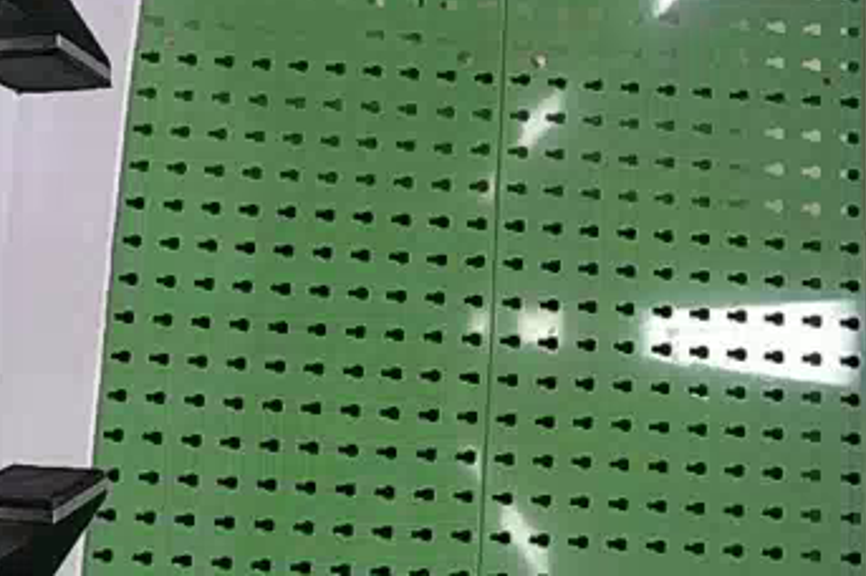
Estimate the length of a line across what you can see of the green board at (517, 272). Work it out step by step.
Actual size ≈ 98.2 cm
Edges: (114, 272), (864, 272)
Size in pixels = 864 − 114 = 750 px
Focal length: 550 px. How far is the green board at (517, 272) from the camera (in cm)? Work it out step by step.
Distance from the camera = focal length × actual size / size in pixels = 550 × 98.2 / 750 = 72.0 cm
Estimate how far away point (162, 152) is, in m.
0.715
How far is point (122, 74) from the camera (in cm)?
71.2
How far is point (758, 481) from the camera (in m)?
0.692
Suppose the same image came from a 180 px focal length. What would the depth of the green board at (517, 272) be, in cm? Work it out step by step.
Distance from the camera = focal length × actual size / size in pixels = 180 × 98.2 / 750 = 23.6 cm
